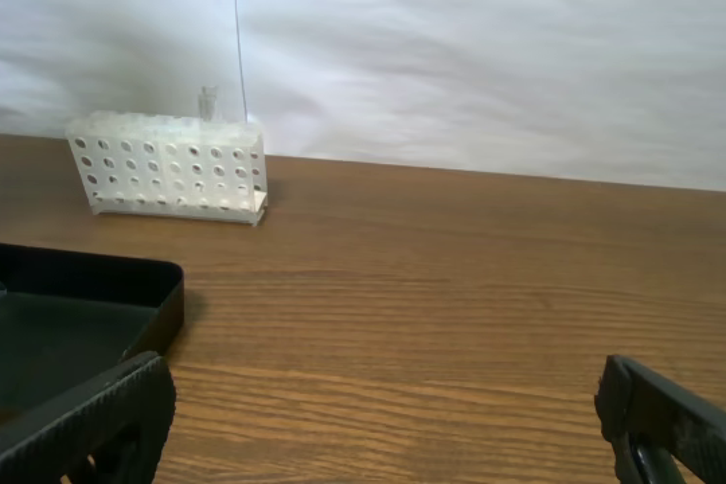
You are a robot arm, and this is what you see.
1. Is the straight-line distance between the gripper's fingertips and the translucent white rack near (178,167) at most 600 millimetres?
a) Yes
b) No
a) Yes
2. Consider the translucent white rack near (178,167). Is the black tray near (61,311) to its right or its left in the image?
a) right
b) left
b) left
